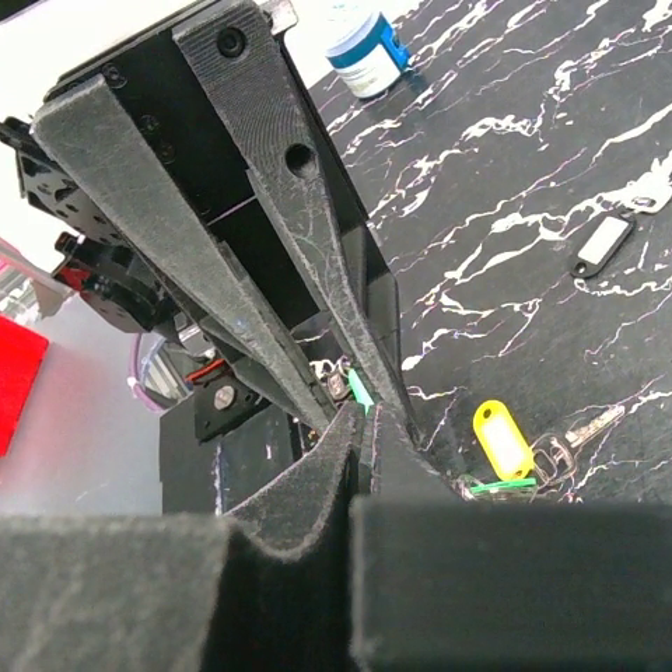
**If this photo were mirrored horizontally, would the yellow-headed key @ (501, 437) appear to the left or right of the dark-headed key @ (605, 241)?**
Right.

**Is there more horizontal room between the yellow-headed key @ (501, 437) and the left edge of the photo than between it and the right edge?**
Yes.

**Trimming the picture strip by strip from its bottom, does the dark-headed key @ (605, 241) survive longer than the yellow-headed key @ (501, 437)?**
Yes.

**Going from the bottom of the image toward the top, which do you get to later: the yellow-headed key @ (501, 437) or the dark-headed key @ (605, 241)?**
The dark-headed key.

